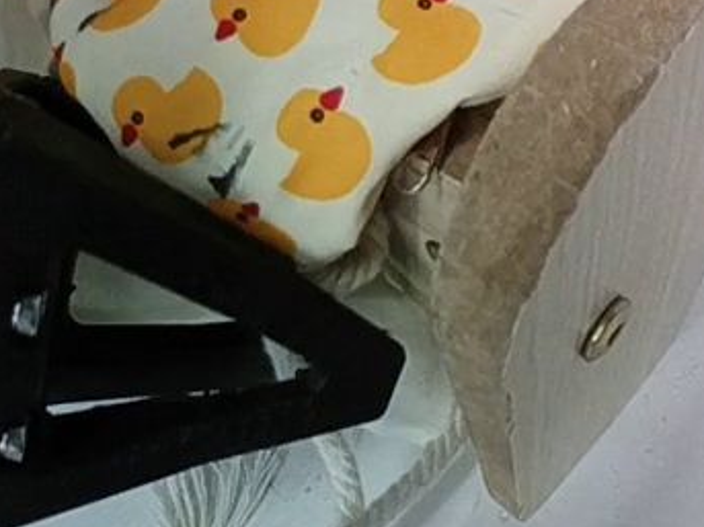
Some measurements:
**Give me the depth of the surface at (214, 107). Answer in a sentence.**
The depth is 10.0cm.

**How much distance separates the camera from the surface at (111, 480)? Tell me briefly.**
Depth: 10.1cm.

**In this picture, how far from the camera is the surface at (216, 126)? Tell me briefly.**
10.1cm, roughly.

